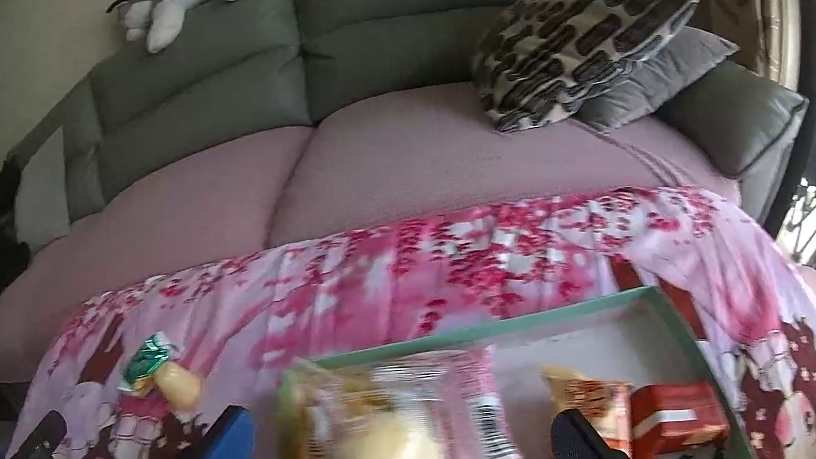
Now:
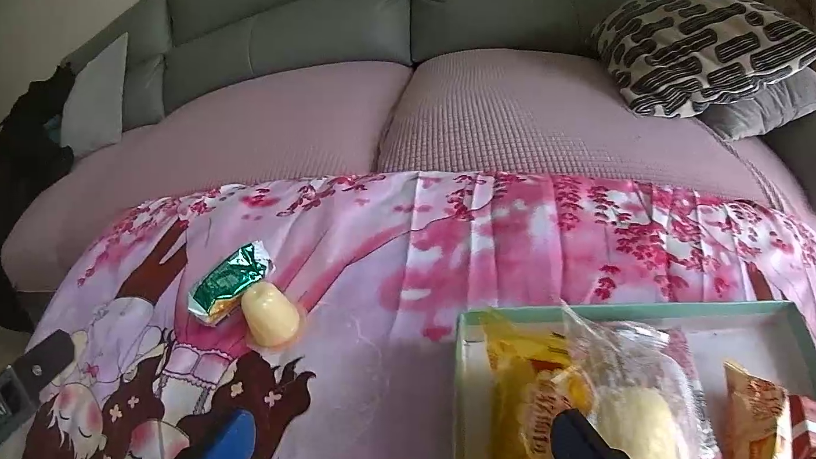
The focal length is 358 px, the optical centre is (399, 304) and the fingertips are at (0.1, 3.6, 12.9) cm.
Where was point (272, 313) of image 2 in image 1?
[175, 385]
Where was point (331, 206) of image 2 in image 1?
[219, 290]
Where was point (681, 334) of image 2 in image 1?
[475, 355]
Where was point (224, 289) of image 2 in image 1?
[140, 371]
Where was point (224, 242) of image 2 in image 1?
[147, 330]
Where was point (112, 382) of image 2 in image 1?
[82, 448]
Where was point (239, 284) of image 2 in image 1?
[150, 365]
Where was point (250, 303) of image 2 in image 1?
[160, 379]
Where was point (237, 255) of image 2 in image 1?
[146, 344]
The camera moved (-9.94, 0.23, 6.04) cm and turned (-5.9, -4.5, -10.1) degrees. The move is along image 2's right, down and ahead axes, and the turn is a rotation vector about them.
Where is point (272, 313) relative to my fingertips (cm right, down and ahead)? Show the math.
In image 1: (175, 385)
Lens distortion: too large to triangulate
Estimated depth ~ 22.2 cm
Right of the camera ~ -8.3 cm
Down from the camera ~ 0.6 cm
From the fingertips = (right, down, depth) - fingertips = (-8.3, 0.6, 22.2) - (0.1, 3.6, 12.9) = (-8.4, -3.0, 9.3) cm
Would closing now pinch that exact spot? no
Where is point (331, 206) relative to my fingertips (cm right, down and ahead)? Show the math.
In image 1: (219, 290)
Lens distortion: too large to triangulate
Estimated depth ~ 30.7 cm
Right of the camera ~ -6.1 cm
Down from the camera ~ -8.7 cm
From the fingertips = (right, down, depth) - fingertips = (-6.1, -8.7, 30.7) - (0.1, 3.6, 12.9) = (-6.2, -12.3, 17.8) cm
Would closing now pinch that exact spot? no
